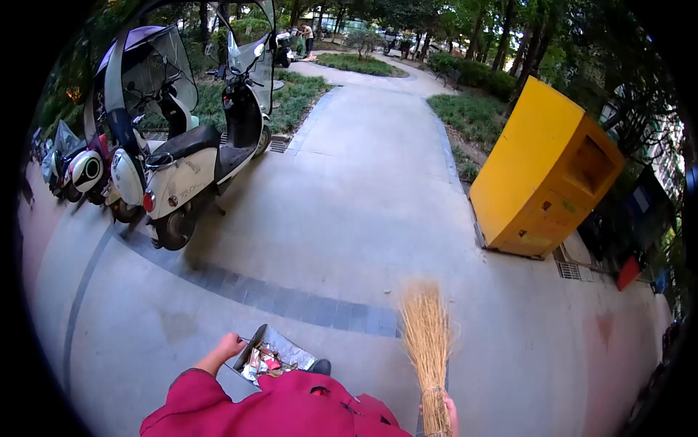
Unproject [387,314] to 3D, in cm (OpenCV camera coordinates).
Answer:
(17.6, 60.4, 131.9)

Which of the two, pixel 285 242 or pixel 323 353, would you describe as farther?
pixel 285 242

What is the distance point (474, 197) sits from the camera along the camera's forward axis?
210.9 centimetres

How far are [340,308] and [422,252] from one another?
0.764 m

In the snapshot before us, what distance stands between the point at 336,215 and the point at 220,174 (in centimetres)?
96.4

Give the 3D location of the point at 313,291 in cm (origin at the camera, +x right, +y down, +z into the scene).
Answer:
(-29.6, 46.6, 136.1)

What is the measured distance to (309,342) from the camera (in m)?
1.127

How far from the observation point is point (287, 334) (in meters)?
1.110

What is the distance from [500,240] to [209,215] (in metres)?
2.451

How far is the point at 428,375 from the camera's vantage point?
51.3 centimetres

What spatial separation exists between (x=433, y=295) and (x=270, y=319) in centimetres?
94.7

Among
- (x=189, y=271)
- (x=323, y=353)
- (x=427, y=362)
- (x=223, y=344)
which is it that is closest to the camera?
(x=223, y=344)

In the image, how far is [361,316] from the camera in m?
1.302

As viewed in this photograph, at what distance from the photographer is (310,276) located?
1437 millimetres

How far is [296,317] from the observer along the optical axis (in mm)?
1226

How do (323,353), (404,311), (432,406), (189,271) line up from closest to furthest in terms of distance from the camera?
(432,406), (404,311), (323,353), (189,271)

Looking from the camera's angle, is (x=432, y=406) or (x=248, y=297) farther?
(x=248, y=297)

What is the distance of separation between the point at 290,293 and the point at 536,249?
2.251 m

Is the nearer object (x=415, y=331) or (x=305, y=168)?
(x=415, y=331)

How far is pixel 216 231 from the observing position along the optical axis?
1.430 m

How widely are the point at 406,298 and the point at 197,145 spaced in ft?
4.767

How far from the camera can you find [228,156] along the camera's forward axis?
5.436 feet

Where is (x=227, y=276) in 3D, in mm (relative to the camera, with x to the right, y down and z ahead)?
(-891, 393, 1286)
